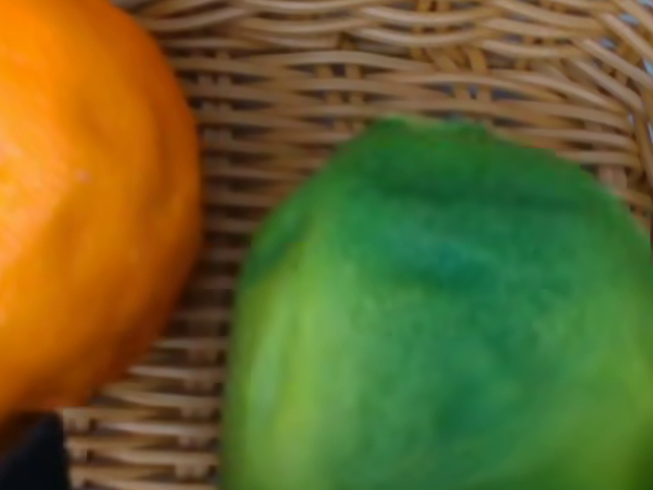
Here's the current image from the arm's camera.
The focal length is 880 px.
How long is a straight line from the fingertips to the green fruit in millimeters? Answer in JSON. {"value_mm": 15}
